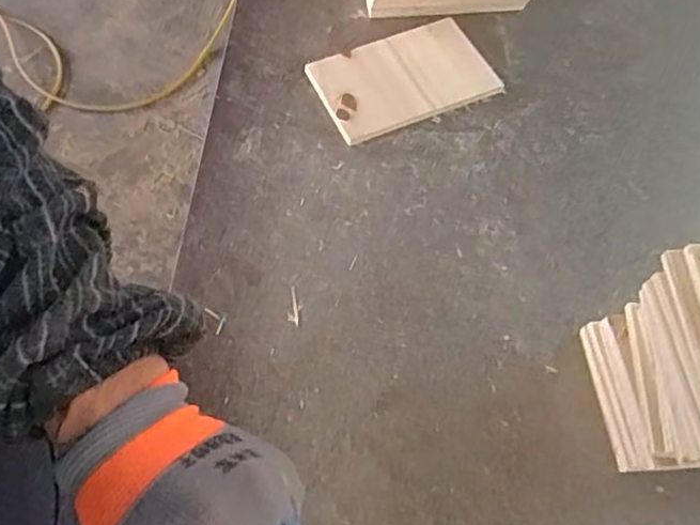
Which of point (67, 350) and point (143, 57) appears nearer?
point (67, 350)

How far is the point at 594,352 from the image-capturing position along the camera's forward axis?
1.857ft

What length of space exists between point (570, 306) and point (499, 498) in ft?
0.60

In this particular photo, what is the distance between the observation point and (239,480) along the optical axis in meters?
0.28

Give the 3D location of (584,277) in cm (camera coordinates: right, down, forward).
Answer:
(21.5, 1.3, 62.8)

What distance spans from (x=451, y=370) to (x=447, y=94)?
301 mm

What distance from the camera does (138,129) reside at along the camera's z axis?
1.59m

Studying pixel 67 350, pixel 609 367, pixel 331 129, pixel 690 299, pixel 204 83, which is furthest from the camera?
pixel 204 83

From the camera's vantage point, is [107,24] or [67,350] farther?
[107,24]

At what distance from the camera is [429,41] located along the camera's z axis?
741 mm

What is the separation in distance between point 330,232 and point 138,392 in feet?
1.09

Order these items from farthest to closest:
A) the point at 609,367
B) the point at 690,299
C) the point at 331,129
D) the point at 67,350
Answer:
the point at 331,129
the point at 609,367
the point at 690,299
the point at 67,350

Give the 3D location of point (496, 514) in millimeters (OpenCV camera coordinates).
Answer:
(110, 190, 525)

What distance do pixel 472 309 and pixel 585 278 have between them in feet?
0.37

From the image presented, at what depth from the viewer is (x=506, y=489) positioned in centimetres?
53.5

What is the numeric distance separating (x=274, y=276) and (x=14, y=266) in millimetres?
311

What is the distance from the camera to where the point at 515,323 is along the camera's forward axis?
1.963ft

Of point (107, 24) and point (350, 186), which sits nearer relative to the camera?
point (350, 186)

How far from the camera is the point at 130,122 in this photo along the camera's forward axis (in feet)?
5.28

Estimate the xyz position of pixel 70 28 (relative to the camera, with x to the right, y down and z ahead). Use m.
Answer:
(-0.792, -0.661, 1.754)

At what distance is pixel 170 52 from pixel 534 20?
47.70 inches

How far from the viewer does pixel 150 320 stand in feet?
1.05

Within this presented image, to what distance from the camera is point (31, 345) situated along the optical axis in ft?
0.96
